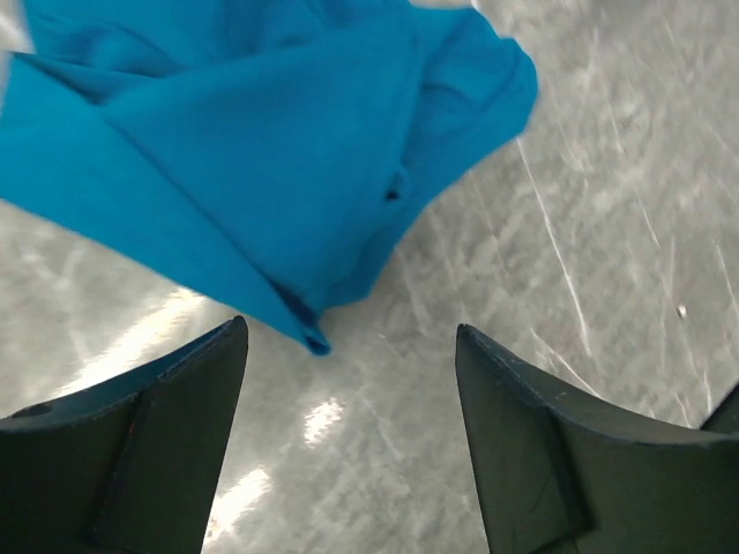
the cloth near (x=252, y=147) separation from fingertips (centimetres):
10.2
